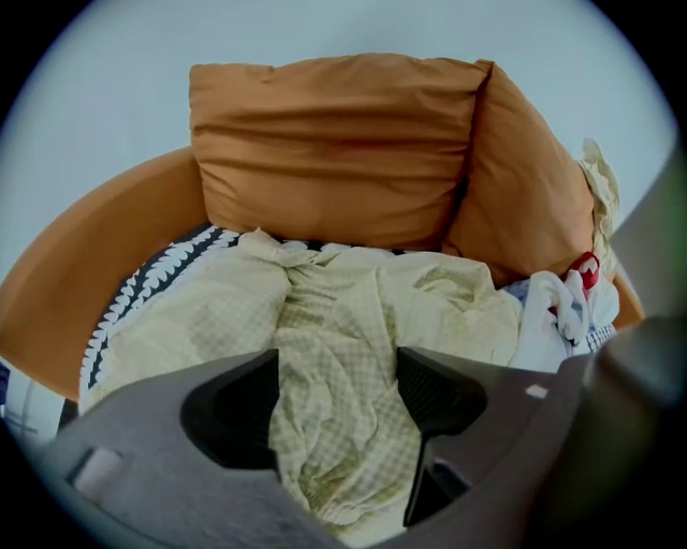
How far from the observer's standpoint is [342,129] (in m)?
0.152

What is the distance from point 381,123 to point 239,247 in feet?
0.715

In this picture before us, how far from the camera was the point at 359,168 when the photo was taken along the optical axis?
0.184 m

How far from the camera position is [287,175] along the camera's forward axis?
19.4 cm

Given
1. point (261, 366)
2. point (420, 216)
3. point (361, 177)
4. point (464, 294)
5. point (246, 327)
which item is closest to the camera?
point (261, 366)

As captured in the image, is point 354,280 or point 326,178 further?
point 326,178

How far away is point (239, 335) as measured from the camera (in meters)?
0.097

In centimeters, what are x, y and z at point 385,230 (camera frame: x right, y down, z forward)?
(6.6, -6.0, 22.8)

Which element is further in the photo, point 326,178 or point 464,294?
point 326,178

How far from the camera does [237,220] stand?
24.5 centimetres

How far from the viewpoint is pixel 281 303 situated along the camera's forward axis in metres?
0.137

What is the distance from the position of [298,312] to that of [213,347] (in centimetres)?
7.7

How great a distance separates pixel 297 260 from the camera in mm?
180

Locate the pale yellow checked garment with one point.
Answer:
[345, 322]

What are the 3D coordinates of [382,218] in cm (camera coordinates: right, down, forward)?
(5.9, -7.5, 21.8)

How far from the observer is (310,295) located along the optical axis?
6.43 inches

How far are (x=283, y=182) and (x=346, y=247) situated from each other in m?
0.127

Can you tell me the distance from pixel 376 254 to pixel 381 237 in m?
0.049
